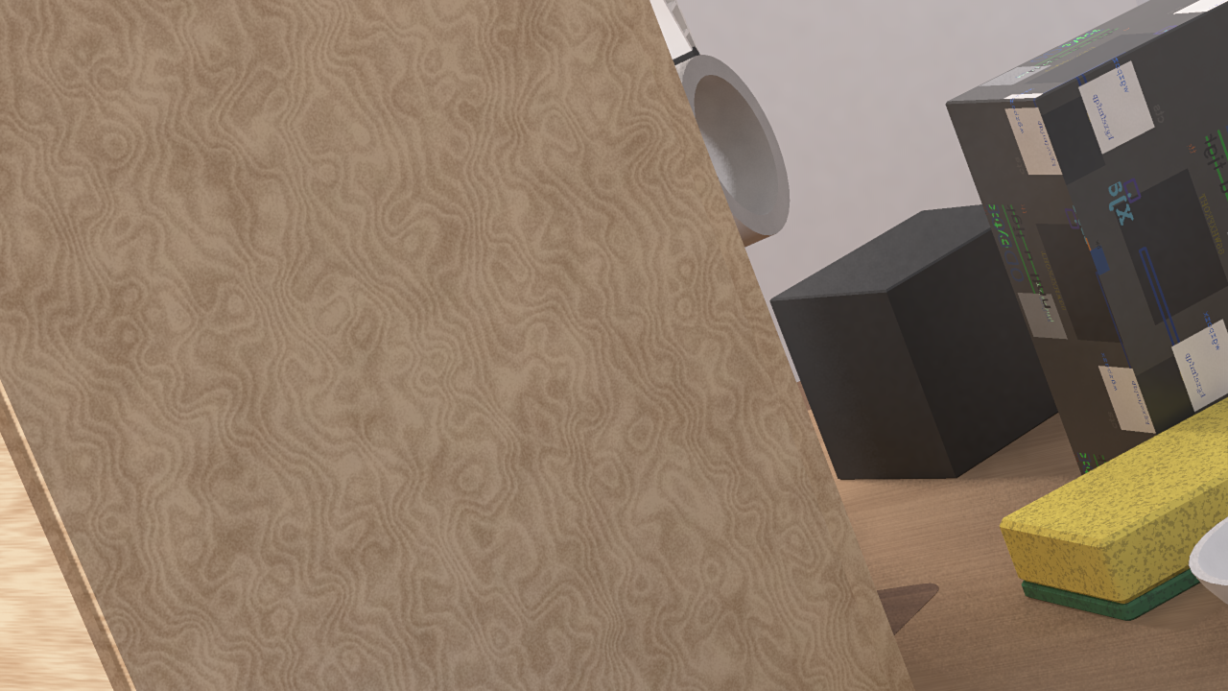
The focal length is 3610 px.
how far the box at pixel x=915, y=351 from pixel x=818, y=512
1: 89.0 cm
2: 28.4 cm
3: 50.3 cm
4: 157.5 cm
2
how far pixel x=477, y=124 from pixel x=747, y=594
1: 31.5 cm
2: 17.2 cm
2
how far pixel x=265, y=267 from pixel x=725, y=103
1: 85.3 cm
2: 119.4 cm
3: 60.9 cm
4: 167.3 cm
1
how far pixel x=365, y=494 from pixel x=1224, y=471
1: 12.4 cm
2: 32.9 cm
3: 20.2 cm
2
farther from camera: pixel x=725, y=103 or the box at pixel x=915, y=351?
1: the box at pixel x=915, y=351
2: pixel x=725, y=103
2
Pixel x=265, y=267 is how far from the camera?
1: 101.0 cm
2: 197.5 cm
3: 386.3 cm
4: 755.7 cm
1
